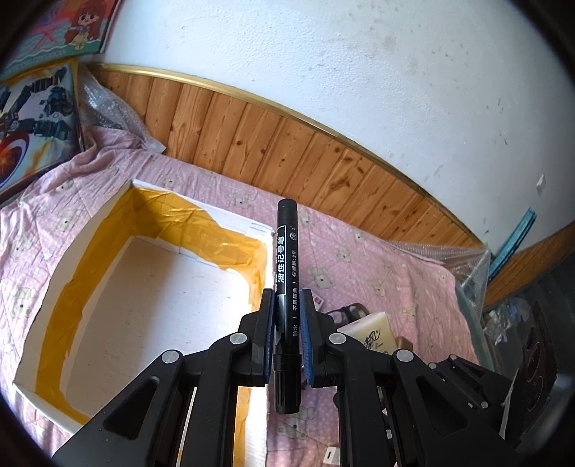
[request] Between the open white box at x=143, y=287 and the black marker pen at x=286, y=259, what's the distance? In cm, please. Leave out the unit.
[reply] 26.1
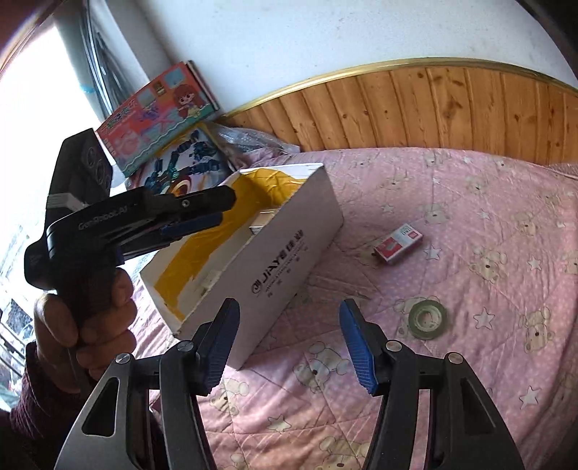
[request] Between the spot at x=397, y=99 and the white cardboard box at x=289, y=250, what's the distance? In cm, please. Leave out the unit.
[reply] 45.3
